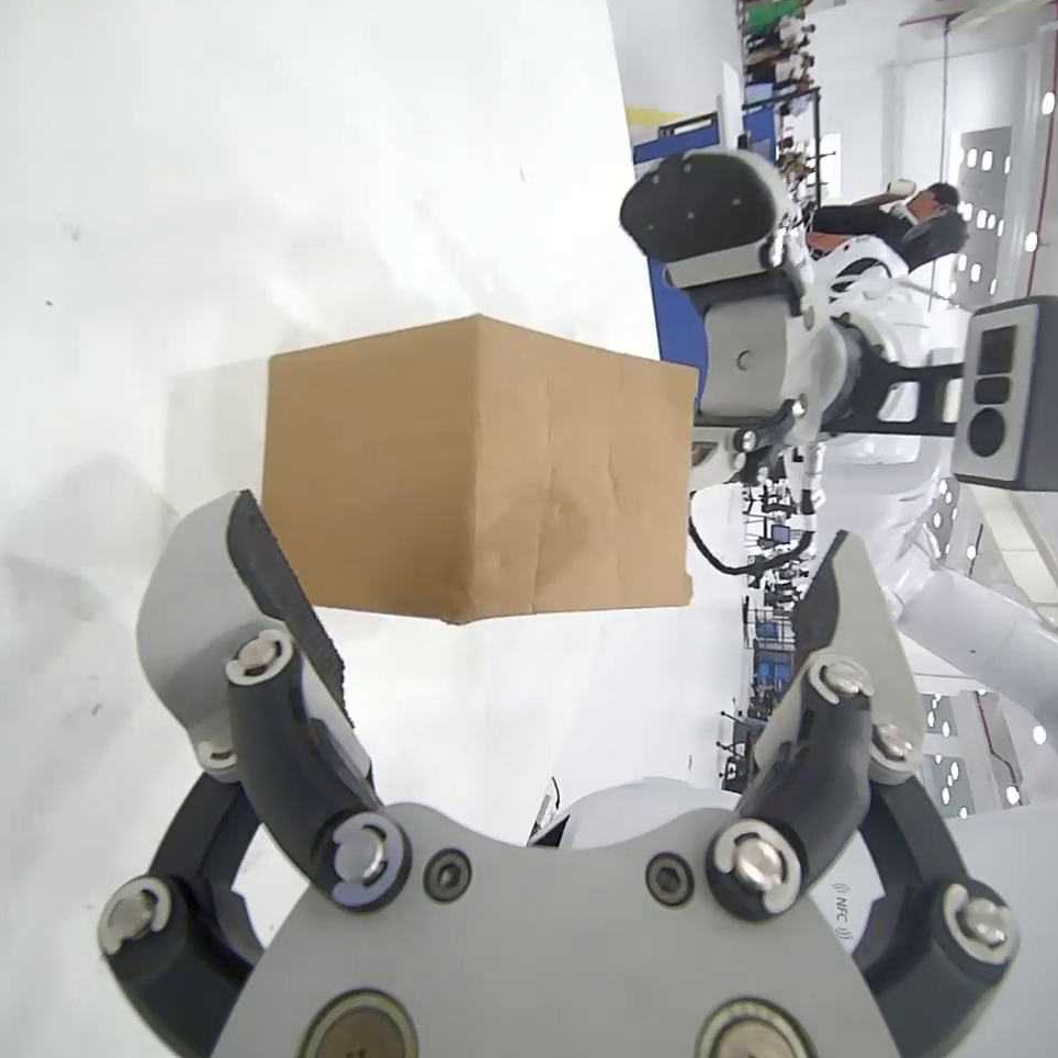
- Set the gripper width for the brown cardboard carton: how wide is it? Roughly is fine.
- 8 cm
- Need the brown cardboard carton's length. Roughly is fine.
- 14 cm
